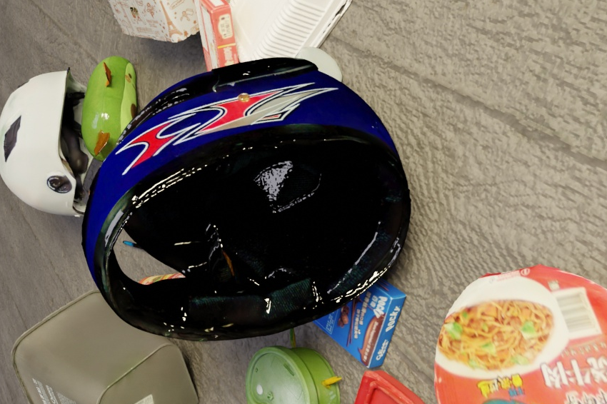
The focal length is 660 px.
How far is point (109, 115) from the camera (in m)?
1.035
